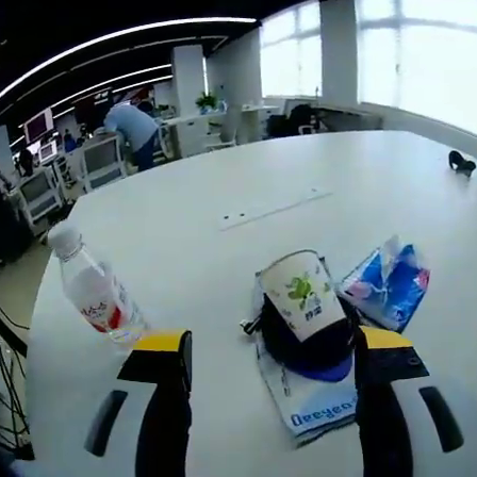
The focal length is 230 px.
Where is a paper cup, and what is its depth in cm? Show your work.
Location: (297, 283)
Opposite edges: (276, 308), (329, 278)
Apparent size = sqrt((329 - 276)^2 + (308 - 278)^2) = 61 px
Actual size ≈ 6.0 cm
Depth = focal length * actual size / apparent size = 230 * 6.0 / 61 = 22.6 cm
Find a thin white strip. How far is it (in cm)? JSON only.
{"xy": [164, 78], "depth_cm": 429.5}
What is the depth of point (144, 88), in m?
4.17
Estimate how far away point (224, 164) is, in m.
0.75
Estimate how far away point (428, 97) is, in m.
1.52
